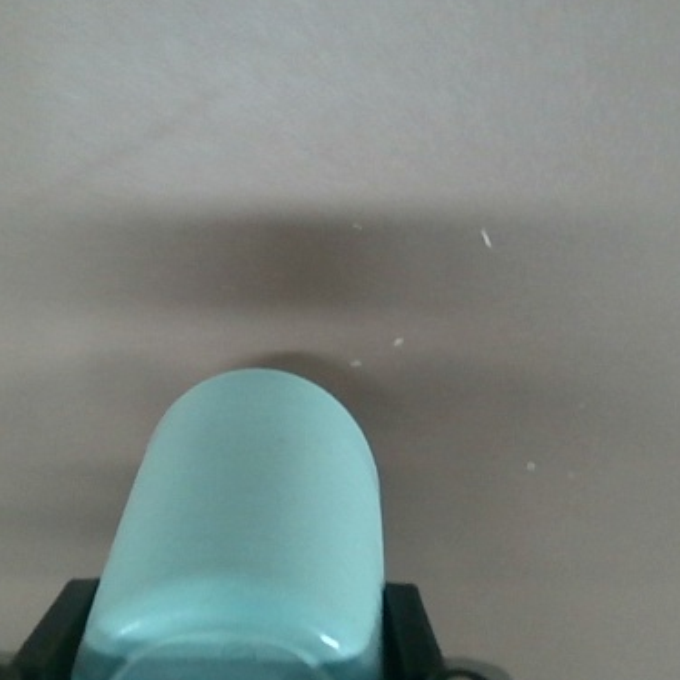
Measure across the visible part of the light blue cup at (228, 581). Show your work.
Physical size ≈ 5.5 cm
Edge pixels: (102, 581), (382, 581)
Size in pixels = 382 - 102 = 280 px
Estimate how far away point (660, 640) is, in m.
0.255
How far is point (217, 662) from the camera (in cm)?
11.8
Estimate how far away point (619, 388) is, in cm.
22.9
